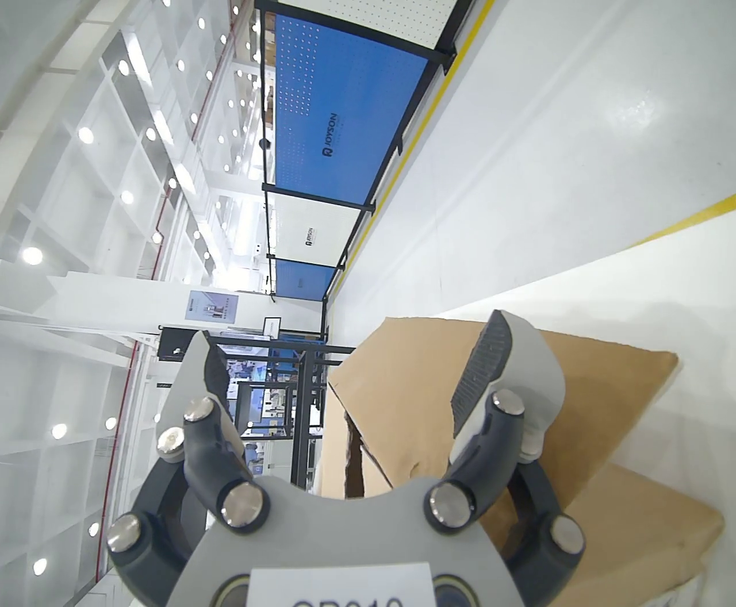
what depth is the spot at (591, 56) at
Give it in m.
0.818
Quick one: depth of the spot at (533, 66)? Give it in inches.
42.2
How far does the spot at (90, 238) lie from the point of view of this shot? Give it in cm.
401.4
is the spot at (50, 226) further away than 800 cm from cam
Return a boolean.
false
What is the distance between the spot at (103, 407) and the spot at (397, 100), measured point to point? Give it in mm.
6216
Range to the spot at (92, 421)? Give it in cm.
428.2
